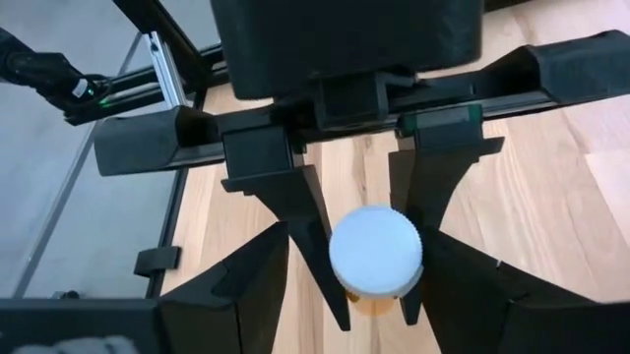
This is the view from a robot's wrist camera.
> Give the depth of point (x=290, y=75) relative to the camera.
The camera is 68 millimetres from point (x=290, y=75).
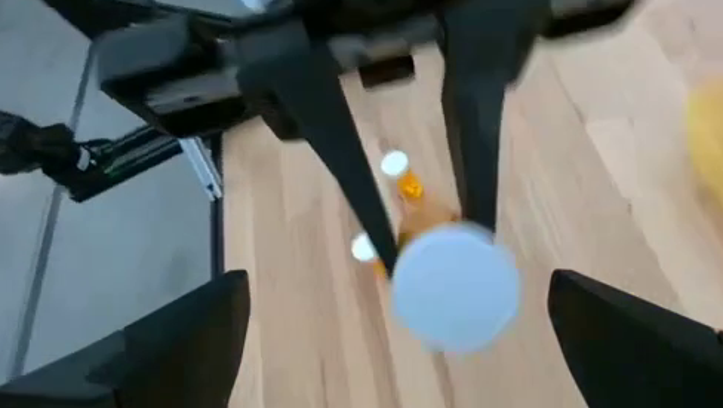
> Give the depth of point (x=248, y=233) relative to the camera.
The camera is 574 millimetres from point (x=248, y=233).
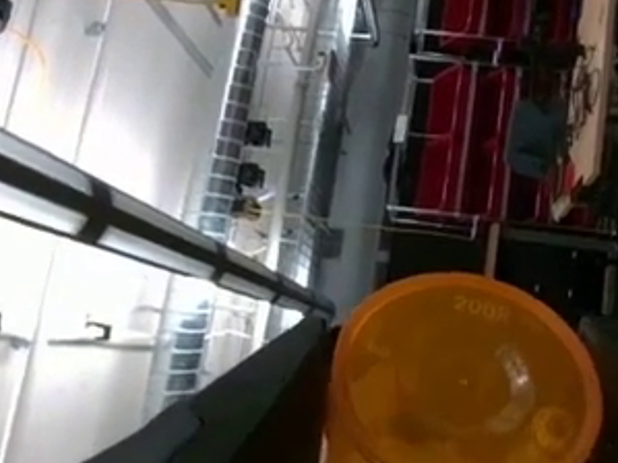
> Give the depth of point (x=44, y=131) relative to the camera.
The camera is 3025 millimetres from point (x=44, y=131).
